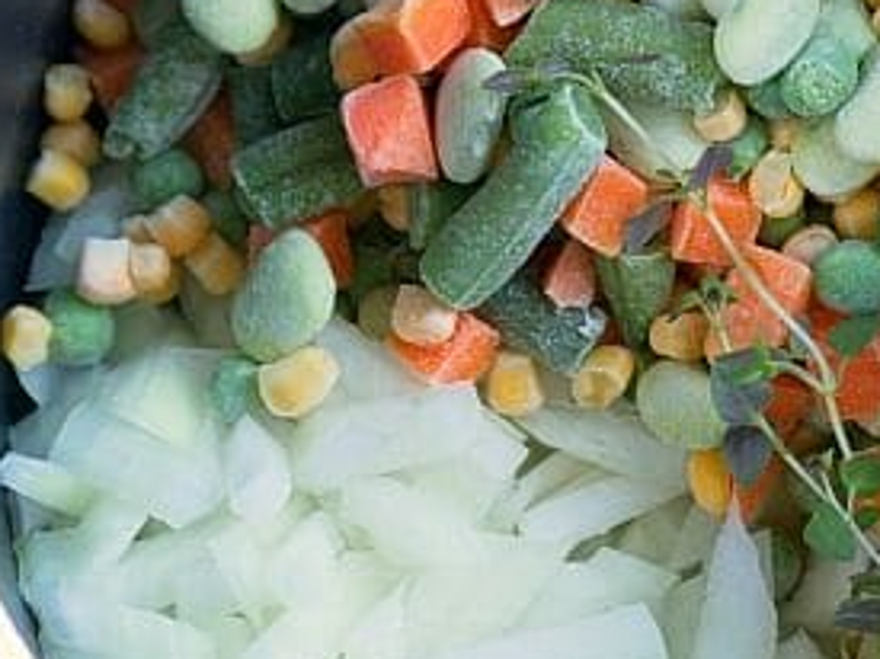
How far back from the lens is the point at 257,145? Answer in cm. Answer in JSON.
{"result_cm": 58.3}
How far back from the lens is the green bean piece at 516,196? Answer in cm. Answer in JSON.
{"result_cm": 56.5}
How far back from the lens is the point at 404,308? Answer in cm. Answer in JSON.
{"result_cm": 57.7}
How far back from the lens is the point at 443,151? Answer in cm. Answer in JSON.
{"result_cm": 57.4}
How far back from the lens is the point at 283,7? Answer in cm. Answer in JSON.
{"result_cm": 58.5}
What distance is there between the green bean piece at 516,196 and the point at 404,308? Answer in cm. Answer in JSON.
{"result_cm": 2.3}
